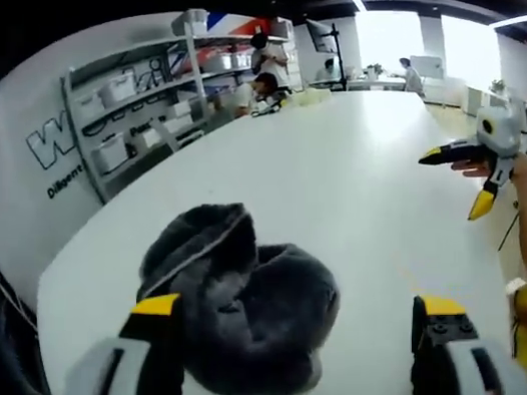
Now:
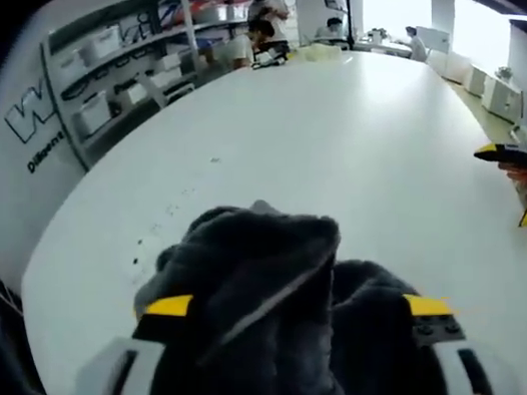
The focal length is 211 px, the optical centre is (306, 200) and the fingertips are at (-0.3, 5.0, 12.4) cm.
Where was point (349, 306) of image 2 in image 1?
[264, 266]
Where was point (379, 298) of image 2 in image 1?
[286, 261]
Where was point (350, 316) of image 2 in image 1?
[263, 271]
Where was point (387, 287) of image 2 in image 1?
[294, 255]
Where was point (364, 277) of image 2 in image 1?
[281, 251]
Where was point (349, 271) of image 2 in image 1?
[275, 249]
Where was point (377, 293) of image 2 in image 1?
[285, 258]
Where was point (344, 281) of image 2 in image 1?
[268, 254]
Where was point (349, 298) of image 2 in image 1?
[267, 262]
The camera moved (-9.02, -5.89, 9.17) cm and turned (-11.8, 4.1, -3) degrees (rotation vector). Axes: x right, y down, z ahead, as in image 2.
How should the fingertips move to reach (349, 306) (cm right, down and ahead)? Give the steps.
Match in image 1: (264, 266)
Lens distortion: too large to triangulate
Depth ~ 14.0 cm
Right of the camera ~ 3.2 cm
Down from the camera ~ 7.8 cm
Offset = (right, down, depth) - fingertips = (3.2, 7.8, 14.0) - (-0.3, 5.0, 12.4) = (3.5, 2.8, 1.6) cm
Between the fingers? no
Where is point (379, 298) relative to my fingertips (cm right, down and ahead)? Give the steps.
Match in image 1: (286, 261)
Lens distortion: too large to triangulate
Depth ~ 13.9 cm
Right of the camera ~ 5.5 cm
Down from the camera ~ 7.3 cm
Offset = (right, down, depth) - fingertips = (5.5, 7.3, 13.9) - (-0.3, 5.0, 12.4) = (5.8, 2.3, 1.5) cm
Between the fingers? no
